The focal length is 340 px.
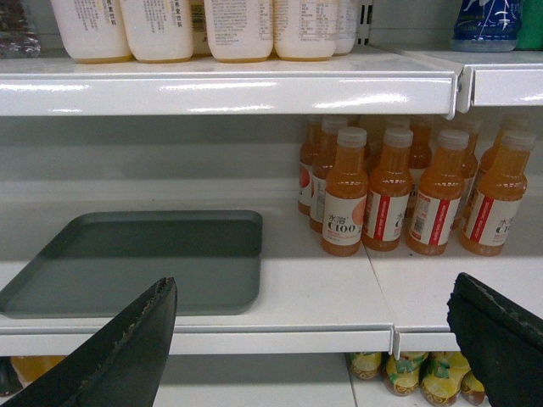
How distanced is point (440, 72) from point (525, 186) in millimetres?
334

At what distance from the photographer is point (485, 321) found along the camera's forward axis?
8.2 centimetres

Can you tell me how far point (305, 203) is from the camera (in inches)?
24.73

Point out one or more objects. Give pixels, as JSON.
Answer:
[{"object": "tray", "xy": [143, 262]}]

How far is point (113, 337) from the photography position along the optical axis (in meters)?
0.072

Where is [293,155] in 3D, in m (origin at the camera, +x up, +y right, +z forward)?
(0.104, 0.031, 0.658)

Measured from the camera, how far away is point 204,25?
0.341 metres

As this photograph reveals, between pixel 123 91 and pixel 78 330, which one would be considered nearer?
pixel 123 91

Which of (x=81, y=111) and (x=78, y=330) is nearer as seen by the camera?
(x=81, y=111)

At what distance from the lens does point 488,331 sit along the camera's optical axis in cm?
8.2

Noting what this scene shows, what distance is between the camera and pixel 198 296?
1.485 feet

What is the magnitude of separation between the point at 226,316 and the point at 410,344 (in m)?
0.230

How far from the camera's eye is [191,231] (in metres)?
0.595

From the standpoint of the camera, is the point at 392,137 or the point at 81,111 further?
the point at 392,137

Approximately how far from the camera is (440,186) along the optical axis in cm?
49.3

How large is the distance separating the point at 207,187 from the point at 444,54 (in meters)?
0.472

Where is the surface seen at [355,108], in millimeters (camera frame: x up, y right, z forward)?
(80, 62, 268)

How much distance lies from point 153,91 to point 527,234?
64.8cm
